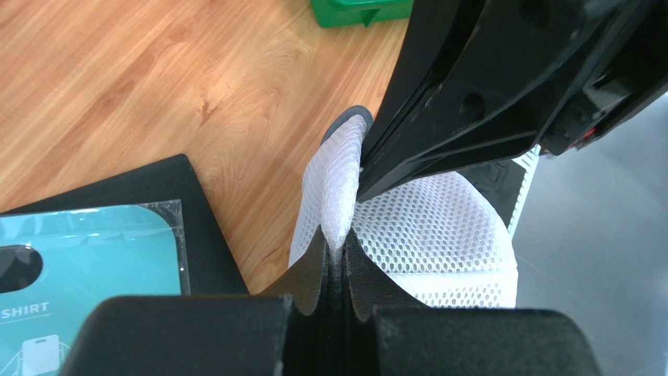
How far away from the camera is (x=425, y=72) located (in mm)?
107

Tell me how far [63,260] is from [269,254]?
0.147 meters

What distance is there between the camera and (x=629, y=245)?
495 mm

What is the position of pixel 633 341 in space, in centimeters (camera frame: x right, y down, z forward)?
(40.7, 20.8, 46.4)

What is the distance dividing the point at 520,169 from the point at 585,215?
0.132m

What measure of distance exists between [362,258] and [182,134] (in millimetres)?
239

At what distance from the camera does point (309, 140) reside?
1.082ft

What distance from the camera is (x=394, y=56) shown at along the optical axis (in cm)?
38.6

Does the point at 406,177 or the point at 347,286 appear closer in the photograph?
the point at 347,286

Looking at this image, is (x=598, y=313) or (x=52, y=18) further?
(x=598, y=313)

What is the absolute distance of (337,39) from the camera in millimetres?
359

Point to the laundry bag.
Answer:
[439,235]

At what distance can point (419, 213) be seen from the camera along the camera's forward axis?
0.599 feet

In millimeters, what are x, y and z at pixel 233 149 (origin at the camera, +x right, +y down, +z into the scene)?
(-94, -37, 301)

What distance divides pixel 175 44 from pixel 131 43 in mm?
34

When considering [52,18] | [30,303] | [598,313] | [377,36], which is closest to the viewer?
[30,303]

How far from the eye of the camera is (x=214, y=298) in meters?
0.034

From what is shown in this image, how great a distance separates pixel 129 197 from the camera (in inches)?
10.22
